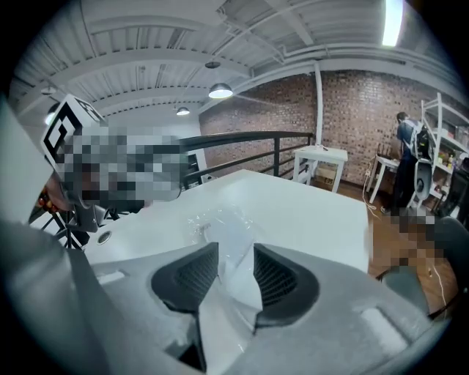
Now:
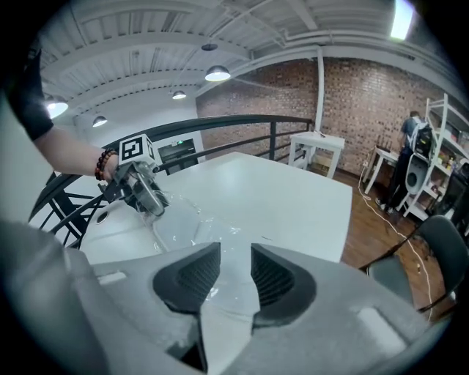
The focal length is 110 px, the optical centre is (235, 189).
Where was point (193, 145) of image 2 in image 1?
[196, 161]
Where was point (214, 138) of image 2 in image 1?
[216, 154]
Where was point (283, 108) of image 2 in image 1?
[283, 123]
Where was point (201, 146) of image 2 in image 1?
[204, 163]
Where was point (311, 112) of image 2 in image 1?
[312, 126]
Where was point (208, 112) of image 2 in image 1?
[211, 129]
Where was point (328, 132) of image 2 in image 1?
[329, 145]
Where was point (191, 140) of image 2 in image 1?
[194, 155]
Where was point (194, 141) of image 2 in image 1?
[197, 157]
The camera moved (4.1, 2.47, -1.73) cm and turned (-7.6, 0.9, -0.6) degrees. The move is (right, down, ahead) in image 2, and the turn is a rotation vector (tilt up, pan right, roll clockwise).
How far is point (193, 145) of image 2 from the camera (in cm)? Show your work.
Same point in image 1: (196, 161)
Lens distortion: small
Without the rotation = (196, 161) rotated by (7.6, -0.9, 0.6) degrees = (193, 144)
Disparity in y = 144 - 145 = -1 px, too small to triangulate
Estimated depth ~ 573.8 cm
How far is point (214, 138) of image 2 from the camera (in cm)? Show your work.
Same point in image 1: (216, 154)
Lens distortion: small
Without the rotation = (216, 154) rotated by (7.6, -0.9, 0.6) degrees = (214, 137)
Disparity in y = 137 - 138 = -1 px, too small to triangulate
Estimated depth ~ 494.4 cm
